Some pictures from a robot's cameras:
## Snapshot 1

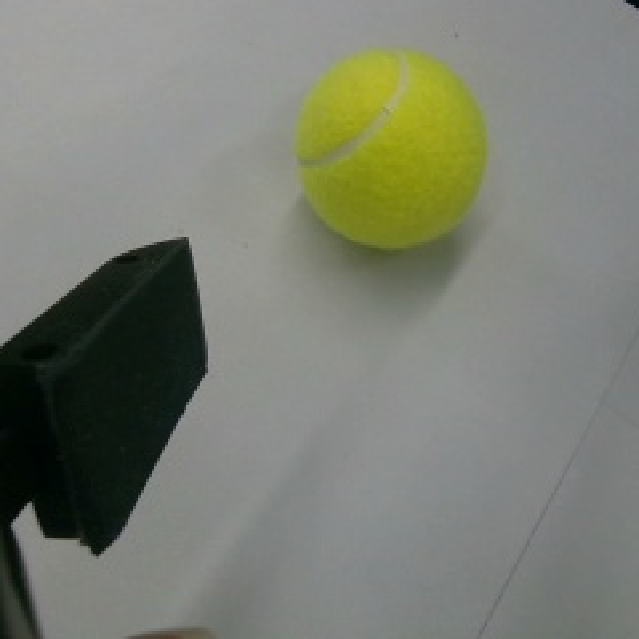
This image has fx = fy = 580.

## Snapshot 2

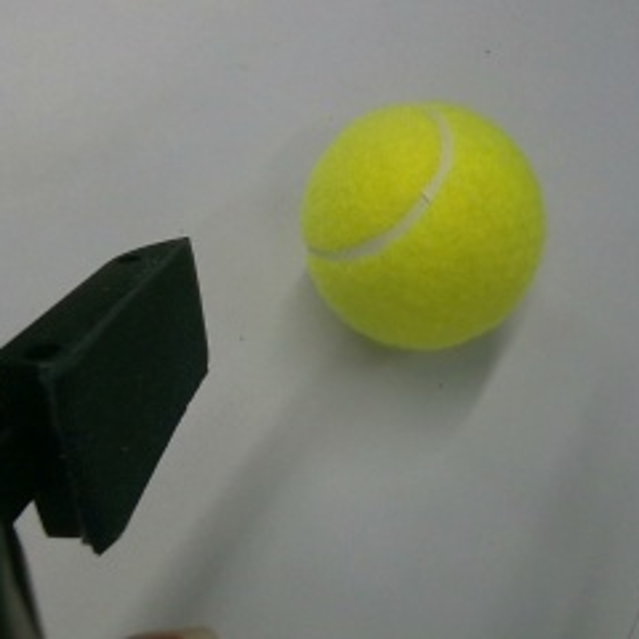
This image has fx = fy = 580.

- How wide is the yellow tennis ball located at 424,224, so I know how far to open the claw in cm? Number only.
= 6.1
